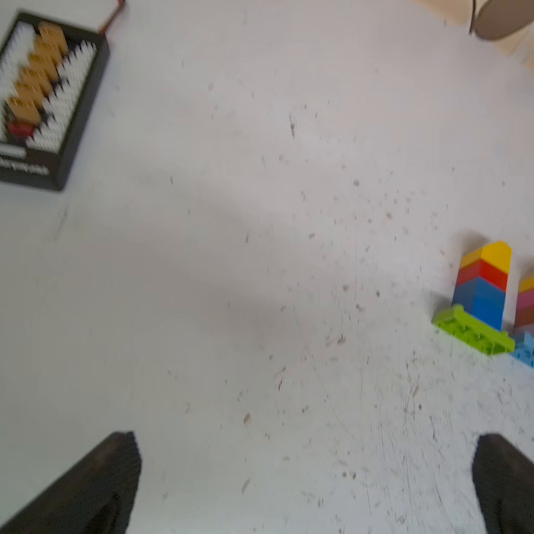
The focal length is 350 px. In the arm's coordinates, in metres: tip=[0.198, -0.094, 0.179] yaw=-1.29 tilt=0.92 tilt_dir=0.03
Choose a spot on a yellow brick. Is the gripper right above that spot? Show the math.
Yellow brick: at (497, 253)
Spot straight below the gripper: (229, 429)
Offset right in the image ~ 0.237 m
Offset up in the image ~ 0.142 m
Image right, in the arm's axes = (cos(yaw), sin(yaw)) = (cos(-1.29), sin(-1.29)) = (0.277, -0.961)
Image up, in the arm's axes = (-sin(yaw), cos(yaw)) = (0.961, 0.277)
Move = offset right * image right + offset up * image up = 0.237 * (0.277, -0.961) + 0.142 * (0.961, 0.277) = (0.202, -0.188) m
Target = tip + move = (0.198, -0.094) + (0.202, -0.188) = (0.400, -0.282) m
Distance to move = sqrt(0.202**2 + (-0.188)**2) = 0.276 m
Lined up (within 0.02 m)? 0.276 >= 0.02, so no
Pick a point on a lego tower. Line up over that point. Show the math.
Lego tower: at (472, 319)
Spot straight below the gripper: (229, 429)
Offset right in the image ~ 0.196 m
Offset up in the image ~ 0.080 m
Image right, in the arm's axes = (cos(yaw), sin(yaw)) = (cos(-1.29), sin(-1.29)) = (0.277, -0.961)
Image up, in the arm's axes = (-sin(yaw), cos(yaw)) = (0.961, 0.277)
Move = offset right * image right + offset up * image up = 0.196 * (0.277, -0.961) + 0.080 * (0.961, 0.277) = (0.131, -0.166) m
Target = tip + move = (0.198, -0.094) + (0.131, -0.166) = (0.329, -0.260) m
Distance to move = sqrt(0.131**2 + (-0.166)**2) = 0.211 m
Lined up before moving (within 0.02 m)? 0.211 >= 0.02, so no
